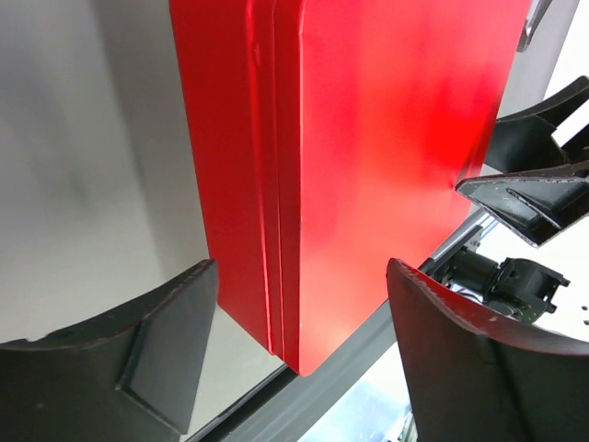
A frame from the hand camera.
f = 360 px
Prompt: Guess how far the surface at 126,328 is from the lens. (Unit: cm) Just the number.
Response: 7.8

Prompt: Calculate the distance from the surface at 516,270 to the surface at 519,218. (Unit: cm) Just the number.
Response: 29.7

Prompt: What's the range from the camera to the surface at 519,218? (Unit: cm) Just the number.
Response: 28.8

Prompt: Which is the closer of the two, the surface at 406,204 or the surface at 239,162?
Response: surface at 239,162

Prompt: From the camera, how far is the surface at 282,143? (Unit: cm) Just the number.
Response: 12.9

Prompt: Say the depth of the surface at 304,316. (Unit: cm) Just the number.
Response: 17.2

Prompt: From the surface at 126,328, how far is the surface at 304,316? (Unit: cm) Just the number.
Response: 10.4

